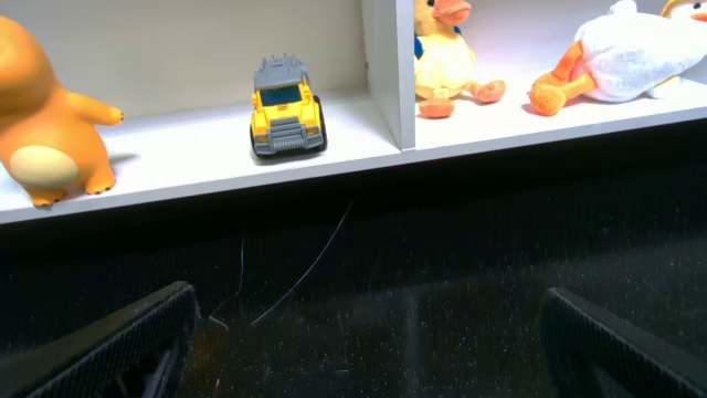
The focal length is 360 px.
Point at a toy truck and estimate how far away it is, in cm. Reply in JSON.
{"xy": [288, 127], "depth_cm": 28.9}
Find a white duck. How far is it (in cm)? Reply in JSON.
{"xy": [626, 56], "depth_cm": 30.3}
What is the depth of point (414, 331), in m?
0.265
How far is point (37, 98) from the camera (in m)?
0.254
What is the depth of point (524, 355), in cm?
24.0
